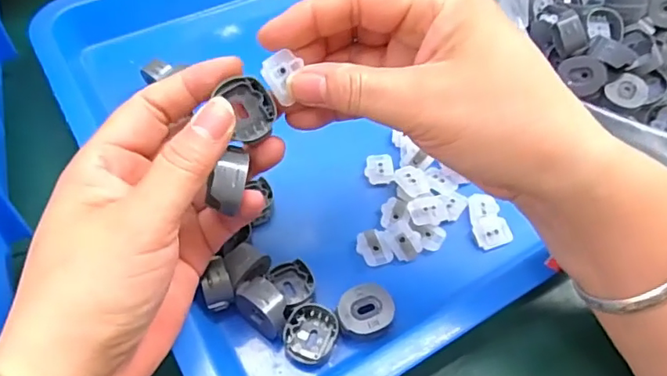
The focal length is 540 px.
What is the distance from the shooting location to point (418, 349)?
0.812ft

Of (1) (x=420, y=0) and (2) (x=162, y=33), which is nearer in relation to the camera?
(1) (x=420, y=0)

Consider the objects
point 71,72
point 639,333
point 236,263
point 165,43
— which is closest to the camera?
point 639,333

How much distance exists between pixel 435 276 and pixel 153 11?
0.951 ft

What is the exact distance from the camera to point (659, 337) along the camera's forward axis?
23.0cm

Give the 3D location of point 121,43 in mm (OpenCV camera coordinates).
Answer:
(-159, -109, 406)

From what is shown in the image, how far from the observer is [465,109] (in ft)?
0.669

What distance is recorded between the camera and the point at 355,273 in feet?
0.989

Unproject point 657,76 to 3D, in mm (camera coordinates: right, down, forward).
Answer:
(215, -74, 358)

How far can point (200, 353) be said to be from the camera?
0.245m

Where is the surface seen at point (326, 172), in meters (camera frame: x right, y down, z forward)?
(-0.004, -0.010, 0.342)

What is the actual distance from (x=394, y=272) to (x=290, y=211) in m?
0.073

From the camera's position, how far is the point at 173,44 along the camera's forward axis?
1.410 feet

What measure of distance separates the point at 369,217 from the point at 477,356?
0.097m

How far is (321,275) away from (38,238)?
0.479ft

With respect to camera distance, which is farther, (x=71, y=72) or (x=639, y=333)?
(x=71, y=72)

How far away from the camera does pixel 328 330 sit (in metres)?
0.278

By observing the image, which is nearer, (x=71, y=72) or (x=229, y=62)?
(x=229, y=62)

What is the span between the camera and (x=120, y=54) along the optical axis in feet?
1.338

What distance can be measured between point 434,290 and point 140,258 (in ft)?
0.518

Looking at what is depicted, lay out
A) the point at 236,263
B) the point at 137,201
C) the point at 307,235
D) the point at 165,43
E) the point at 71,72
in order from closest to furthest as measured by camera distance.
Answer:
the point at 137,201 → the point at 236,263 → the point at 307,235 → the point at 71,72 → the point at 165,43

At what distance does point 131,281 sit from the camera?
19.5 centimetres

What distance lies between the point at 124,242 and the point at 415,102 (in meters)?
0.121
